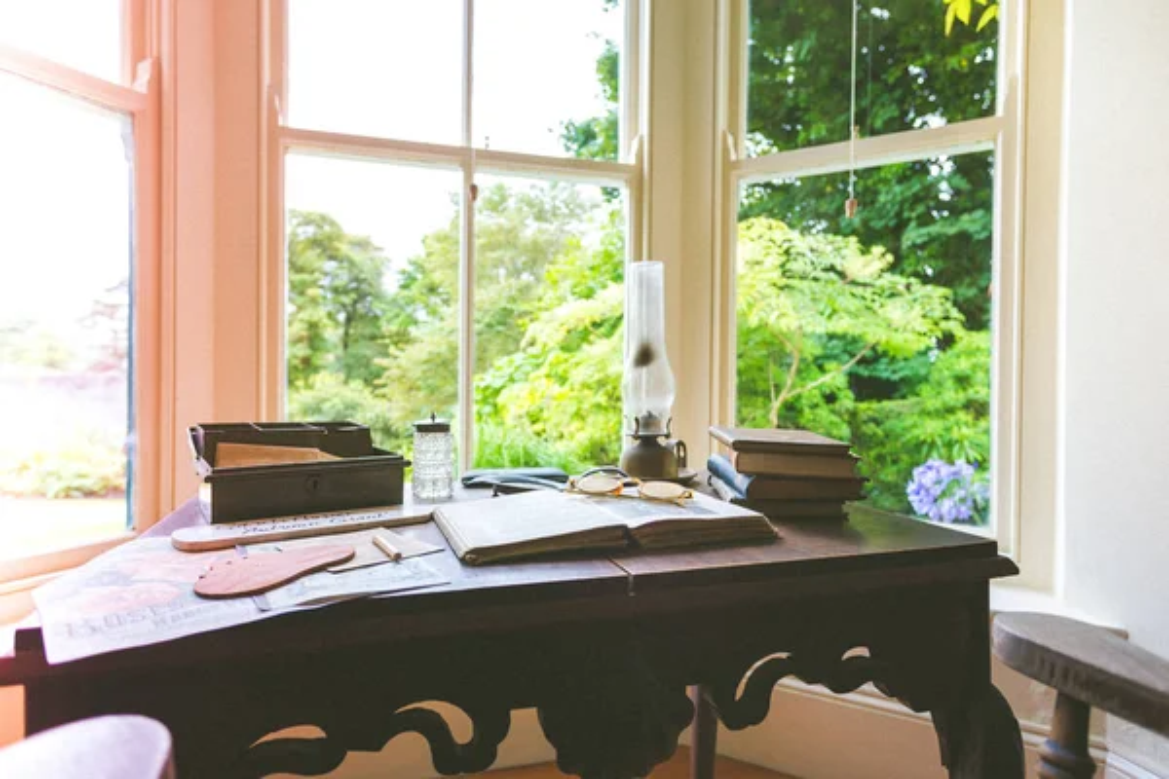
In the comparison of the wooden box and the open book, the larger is the open book.
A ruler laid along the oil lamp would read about 39.0 centimeters.
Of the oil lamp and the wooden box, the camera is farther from the oil lamp.
